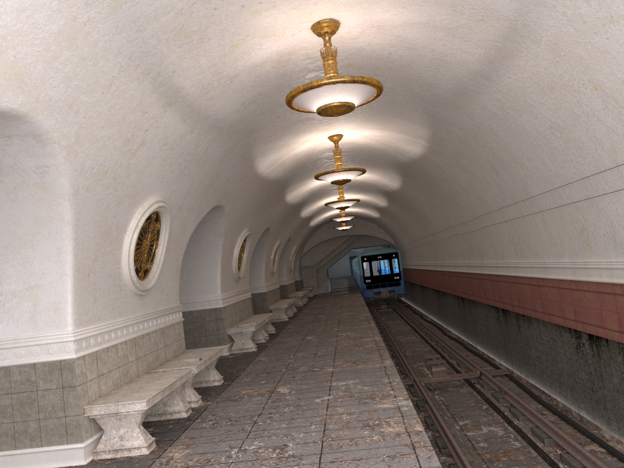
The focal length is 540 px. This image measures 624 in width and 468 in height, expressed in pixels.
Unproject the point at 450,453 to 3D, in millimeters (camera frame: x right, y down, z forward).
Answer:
(1764, 2795, 6876)

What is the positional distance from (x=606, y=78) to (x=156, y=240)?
18.1 ft

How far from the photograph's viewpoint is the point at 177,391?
634cm

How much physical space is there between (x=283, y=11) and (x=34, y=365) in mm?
4066

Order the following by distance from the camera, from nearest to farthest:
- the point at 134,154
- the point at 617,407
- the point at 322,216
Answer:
the point at 134,154 < the point at 617,407 < the point at 322,216

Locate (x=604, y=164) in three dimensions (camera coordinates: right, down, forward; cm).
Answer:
(300, -72, 555)

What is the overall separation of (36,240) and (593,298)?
6.27 meters

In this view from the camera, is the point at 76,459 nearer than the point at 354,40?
Yes

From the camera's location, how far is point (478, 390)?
1004cm

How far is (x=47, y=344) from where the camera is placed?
508 centimetres

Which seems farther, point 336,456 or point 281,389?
point 281,389

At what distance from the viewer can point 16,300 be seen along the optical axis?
5120 mm

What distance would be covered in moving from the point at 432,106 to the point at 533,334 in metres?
4.43

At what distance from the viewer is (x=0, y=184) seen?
15.2 ft

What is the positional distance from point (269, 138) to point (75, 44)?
522 cm

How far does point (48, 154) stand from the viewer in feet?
14.4

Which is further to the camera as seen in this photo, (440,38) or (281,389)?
(281,389)

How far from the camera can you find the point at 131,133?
530 centimetres

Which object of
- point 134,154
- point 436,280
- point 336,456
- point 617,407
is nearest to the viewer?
point 336,456

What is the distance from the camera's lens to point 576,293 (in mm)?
7145

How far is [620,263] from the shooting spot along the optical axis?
19.1ft

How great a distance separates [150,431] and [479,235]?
26.5ft

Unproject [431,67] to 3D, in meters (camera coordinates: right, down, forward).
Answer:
(1.43, -2.01, 6.50)
